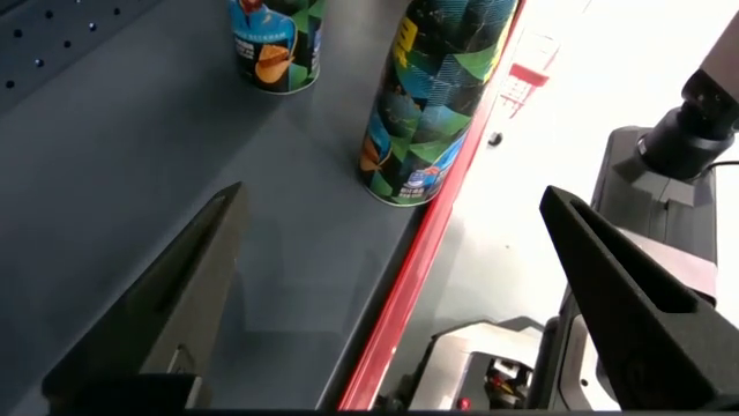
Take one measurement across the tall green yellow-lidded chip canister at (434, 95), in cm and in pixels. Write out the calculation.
Physical span ≈ 5.8 cm
Edges: (381, 78), (476, 109)
Apparent span = √((476 - 381)² + (109 - 78)²) = 100 px
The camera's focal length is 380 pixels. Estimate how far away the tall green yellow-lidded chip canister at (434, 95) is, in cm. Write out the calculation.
Depth = focal length × physical span / apparent span = 380 × 5.8 / 100 = 22.0 cm
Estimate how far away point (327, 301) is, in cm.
22.5
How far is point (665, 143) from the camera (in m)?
0.505
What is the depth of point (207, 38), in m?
0.314
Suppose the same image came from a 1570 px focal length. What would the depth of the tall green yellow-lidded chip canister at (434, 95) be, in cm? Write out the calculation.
Depth = focal length × physical span / apparent span = 1570 × 5.8 / 100 = 91.1 cm
